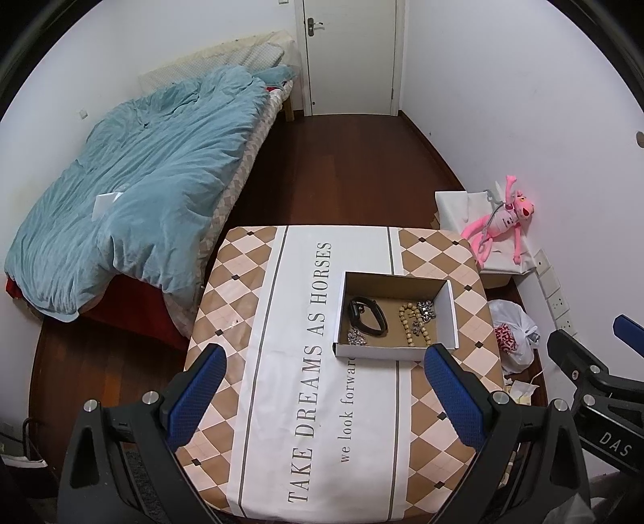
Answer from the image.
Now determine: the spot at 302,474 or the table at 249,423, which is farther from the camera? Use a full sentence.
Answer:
Between the spot at 302,474 and the table at 249,423, the greater distance from the camera belongs to the table at 249,423.
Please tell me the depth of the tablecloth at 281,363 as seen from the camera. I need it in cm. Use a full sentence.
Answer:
From the viewpoint of this photo, the tablecloth at 281,363 is 38.0 centimetres away.
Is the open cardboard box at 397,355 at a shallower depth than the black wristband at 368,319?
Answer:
yes
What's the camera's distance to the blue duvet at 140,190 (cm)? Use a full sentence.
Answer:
The depth of the blue duvet at 140,190 is 41.9 centimetres.
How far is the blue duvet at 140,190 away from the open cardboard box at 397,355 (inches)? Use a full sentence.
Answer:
Taking depth into account, the blue duvet at 140,190 and the open cardboard box at 397,355 are 23.9 inches apart.
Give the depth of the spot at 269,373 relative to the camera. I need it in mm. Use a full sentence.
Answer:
The estimated depth of the spot at 269,373 from the camera is 370 millimetres.
